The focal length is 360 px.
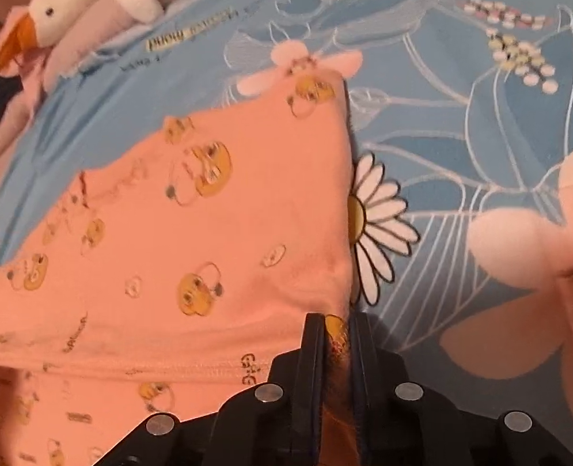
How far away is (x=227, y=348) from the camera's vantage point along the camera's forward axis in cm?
13.9

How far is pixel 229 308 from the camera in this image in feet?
0.487

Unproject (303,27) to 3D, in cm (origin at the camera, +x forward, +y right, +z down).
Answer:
(23.7, 0.8, -15.5)

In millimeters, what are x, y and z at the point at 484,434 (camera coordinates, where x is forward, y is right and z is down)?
(62, 43, 46)

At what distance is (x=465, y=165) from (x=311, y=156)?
67mm

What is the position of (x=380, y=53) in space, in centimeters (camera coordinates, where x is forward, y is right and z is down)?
(18.2, 5.2, -10.4)

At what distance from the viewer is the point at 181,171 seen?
0.204 m

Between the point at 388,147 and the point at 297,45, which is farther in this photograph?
the point at 297,45

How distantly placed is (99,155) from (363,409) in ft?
1.021

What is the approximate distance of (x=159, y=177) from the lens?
0.214 meters

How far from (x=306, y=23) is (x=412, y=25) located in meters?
0.089

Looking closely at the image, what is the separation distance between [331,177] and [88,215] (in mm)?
201

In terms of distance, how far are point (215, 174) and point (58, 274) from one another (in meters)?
0.164

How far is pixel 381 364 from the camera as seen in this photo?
8.9 centimetres

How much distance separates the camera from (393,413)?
72mm

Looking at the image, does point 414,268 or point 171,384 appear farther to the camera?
point 171,384

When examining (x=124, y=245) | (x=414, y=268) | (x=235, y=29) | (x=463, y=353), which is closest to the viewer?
(x=463, y=353)

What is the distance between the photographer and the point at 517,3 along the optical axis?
0.152 m

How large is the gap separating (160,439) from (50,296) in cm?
22.8

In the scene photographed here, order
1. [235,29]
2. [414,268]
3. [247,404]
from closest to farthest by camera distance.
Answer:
[247,404]
[414,268]
[235,29]

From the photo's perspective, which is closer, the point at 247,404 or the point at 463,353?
the point at 247,404

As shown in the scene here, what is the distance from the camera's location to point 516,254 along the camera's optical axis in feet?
0.340

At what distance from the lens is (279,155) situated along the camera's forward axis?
16.8cm
